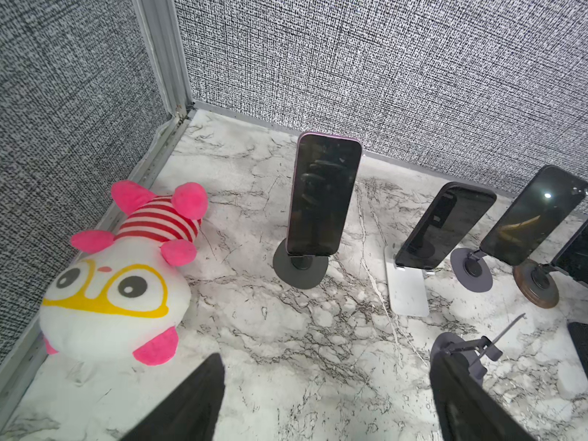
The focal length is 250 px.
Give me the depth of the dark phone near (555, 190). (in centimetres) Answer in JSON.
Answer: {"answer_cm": 34.9}
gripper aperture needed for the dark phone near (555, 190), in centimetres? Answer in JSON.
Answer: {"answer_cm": 7.2}
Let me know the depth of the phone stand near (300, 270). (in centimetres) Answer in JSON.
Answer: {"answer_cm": 37.3}
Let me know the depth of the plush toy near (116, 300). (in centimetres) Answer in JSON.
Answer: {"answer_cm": 22.6}
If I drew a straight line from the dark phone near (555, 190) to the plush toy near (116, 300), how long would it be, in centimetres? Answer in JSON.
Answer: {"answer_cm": 54.3}
